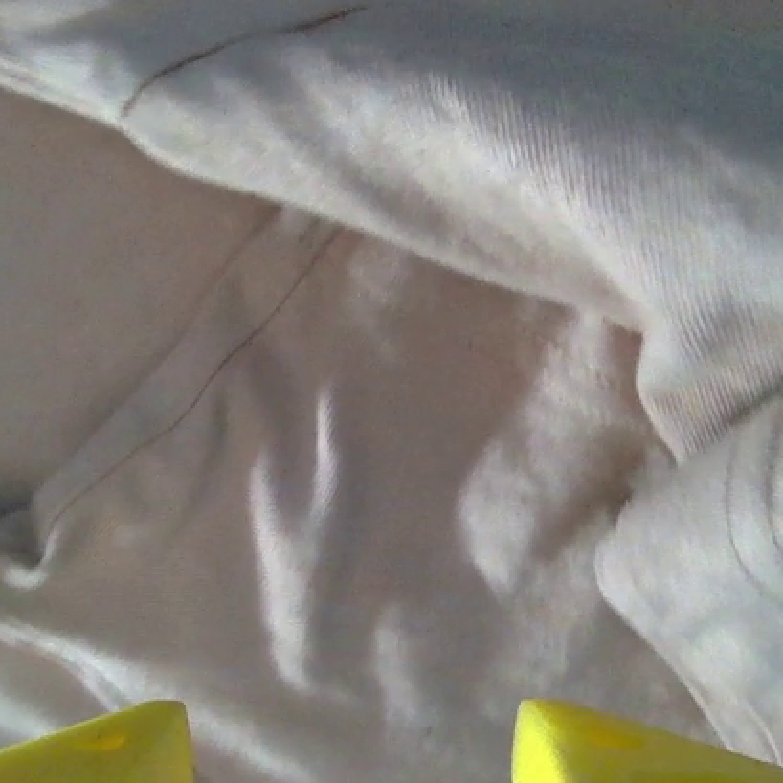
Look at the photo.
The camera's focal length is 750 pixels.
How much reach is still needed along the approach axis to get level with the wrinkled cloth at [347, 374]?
6.1cm

